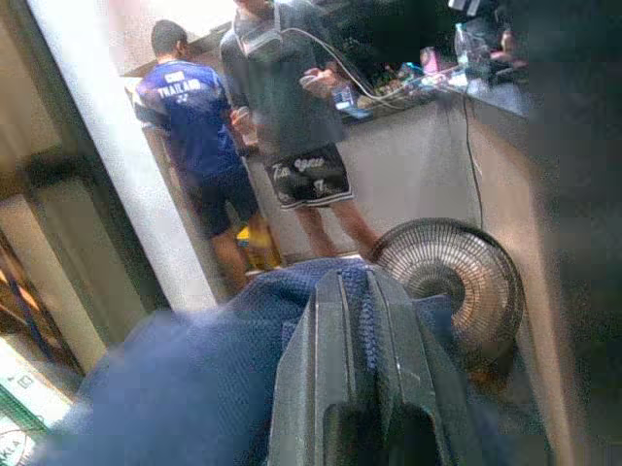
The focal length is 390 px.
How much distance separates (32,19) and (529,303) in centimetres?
132.6

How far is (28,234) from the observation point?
1010mm

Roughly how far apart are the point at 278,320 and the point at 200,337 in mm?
24

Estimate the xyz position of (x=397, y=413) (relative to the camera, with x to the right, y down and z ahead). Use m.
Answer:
(0.015, 0.031, 0.066)

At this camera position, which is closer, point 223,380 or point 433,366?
point 433,366

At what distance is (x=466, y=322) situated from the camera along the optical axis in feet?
2.566

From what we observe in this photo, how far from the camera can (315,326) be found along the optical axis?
3.24 inches

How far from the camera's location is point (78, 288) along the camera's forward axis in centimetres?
98.2

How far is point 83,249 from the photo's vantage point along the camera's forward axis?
3.284 feet

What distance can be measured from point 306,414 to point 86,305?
1100mm

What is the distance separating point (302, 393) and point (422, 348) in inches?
0.99

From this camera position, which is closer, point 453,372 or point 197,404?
point 453,372

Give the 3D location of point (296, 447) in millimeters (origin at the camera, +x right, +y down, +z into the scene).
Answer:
(-2, 36, 64)

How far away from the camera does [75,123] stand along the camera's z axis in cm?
103.5

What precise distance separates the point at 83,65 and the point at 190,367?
4.082 ft

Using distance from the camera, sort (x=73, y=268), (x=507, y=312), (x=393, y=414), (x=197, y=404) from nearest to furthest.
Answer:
1. (x=393, y=414)
2. (x=197, y=404)
3. (x=507, y=312)
4. (x=73, y=268)

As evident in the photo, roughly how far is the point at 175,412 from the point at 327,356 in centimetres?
5.1

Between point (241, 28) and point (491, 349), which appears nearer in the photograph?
point (491, 349)

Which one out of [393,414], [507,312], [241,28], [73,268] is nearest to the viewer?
[393,414]

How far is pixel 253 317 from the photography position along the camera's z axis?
10.9 cm

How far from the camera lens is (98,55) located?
114.1 centimetres

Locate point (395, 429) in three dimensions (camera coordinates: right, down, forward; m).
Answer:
(0.014, 0.034, 0.066)

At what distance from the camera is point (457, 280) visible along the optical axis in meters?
0.795
